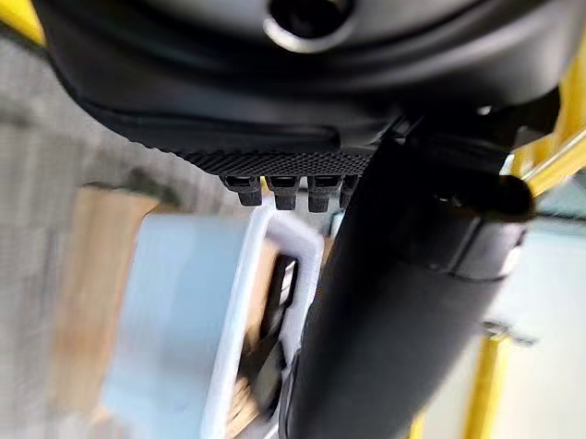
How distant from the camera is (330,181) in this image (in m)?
0.124

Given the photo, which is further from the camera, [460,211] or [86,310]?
[86,310]

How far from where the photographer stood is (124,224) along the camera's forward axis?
58.4cm

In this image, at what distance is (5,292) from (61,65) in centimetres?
76.7

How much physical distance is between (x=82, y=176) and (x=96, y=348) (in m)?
0.391

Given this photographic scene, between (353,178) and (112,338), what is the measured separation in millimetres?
613

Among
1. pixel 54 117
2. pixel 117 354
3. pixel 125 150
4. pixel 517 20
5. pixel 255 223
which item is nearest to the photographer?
pixel 517 20

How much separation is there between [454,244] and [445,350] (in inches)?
0.96

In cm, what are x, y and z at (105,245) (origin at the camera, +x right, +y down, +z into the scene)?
(-38.1, 5.5, 59.2)

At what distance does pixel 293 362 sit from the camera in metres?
0.075

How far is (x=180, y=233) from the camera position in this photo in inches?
20.51

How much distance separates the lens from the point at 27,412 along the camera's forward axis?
2.020 ft

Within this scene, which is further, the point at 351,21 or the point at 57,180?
the point at 57,180

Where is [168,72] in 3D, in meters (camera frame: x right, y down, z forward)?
(-0.021, -0.025, 0.050)

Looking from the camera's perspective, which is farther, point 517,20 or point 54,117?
point 54,117

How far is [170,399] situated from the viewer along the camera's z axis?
0.458 m

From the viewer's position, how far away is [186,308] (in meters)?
0.480

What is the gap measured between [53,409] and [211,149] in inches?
36.78

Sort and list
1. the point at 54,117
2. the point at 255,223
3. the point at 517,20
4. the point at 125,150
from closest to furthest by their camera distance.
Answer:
the point at 517,20 → the point at 255,223 → the point at 54,117 → the point at 125,150

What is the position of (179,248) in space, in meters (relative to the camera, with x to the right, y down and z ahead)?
(-0.203, 0.053, 0.515)

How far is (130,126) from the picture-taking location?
0.060 metres

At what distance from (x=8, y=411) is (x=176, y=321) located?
1.546 ft

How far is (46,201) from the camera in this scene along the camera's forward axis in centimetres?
62.9
